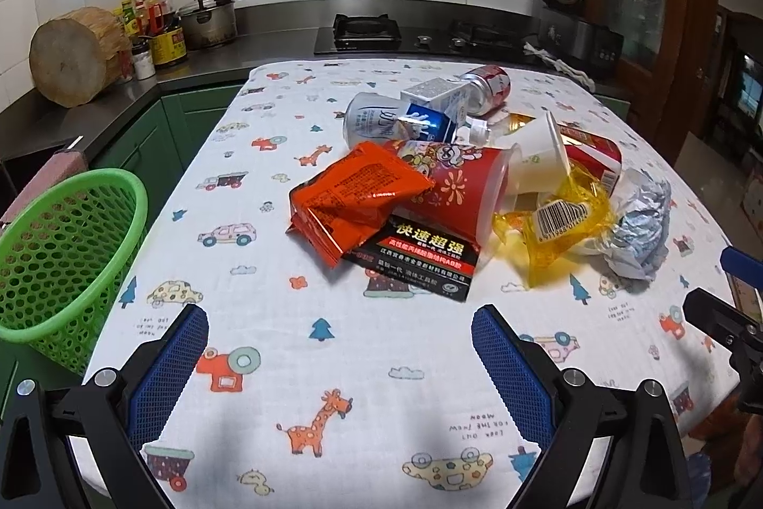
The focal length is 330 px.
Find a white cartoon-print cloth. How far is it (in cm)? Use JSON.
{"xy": [284, 350], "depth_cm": 20.1}
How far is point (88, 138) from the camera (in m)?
0.525
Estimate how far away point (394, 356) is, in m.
0.196
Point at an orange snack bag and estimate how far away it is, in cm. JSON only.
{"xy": [354, 201], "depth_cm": 23.2}
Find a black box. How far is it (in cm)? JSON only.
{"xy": [417, 257], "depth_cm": 23.2}
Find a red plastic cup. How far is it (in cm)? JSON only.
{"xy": [455, 190], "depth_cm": 22.7}
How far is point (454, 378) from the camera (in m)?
0.180
